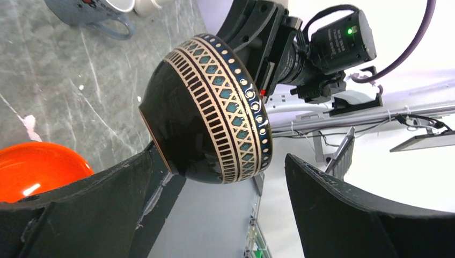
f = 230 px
> Is the right half of the image free of the grey ceramic mug?
Yes.
> Which side of centre would the orange bowl at (x=42, y=166) appear on in a copy of this photo wrongly mirrored left-to-right twice, right or left?
Left.
